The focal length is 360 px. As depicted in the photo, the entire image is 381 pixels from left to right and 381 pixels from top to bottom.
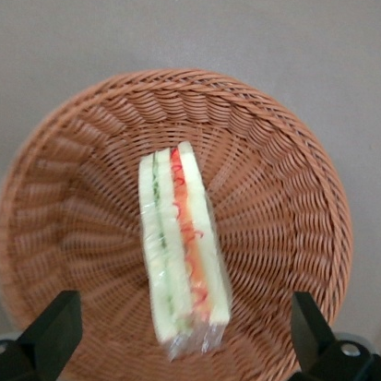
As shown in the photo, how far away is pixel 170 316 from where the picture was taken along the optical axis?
9.02 inches

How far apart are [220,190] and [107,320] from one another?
6.48 inches

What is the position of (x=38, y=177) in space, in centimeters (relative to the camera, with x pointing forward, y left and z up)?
(30.5, 12.5, 1.1)

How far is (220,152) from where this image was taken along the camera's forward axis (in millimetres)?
320

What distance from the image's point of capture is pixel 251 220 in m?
0.328

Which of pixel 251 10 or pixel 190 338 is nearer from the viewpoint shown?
pixel 190 338

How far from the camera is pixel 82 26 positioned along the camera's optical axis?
32.6cm

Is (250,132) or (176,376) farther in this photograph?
(176,376)

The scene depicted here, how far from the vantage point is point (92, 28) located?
32.6 cm

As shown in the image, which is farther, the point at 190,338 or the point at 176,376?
the point at 176,376

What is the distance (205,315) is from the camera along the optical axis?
229mm

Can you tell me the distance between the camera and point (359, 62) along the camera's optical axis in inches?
12.59

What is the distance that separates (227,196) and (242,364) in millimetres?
152

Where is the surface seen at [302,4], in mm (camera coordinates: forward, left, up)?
(315, -102, 170)

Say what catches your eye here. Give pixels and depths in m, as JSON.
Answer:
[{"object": "sandwich", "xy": [181, 252], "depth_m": 0.245}, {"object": "basket", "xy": [287, 169], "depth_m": 0.306}]

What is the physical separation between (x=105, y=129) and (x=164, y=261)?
0.441 feet

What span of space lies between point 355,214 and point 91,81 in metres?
0.280

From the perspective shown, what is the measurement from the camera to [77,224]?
339 mm
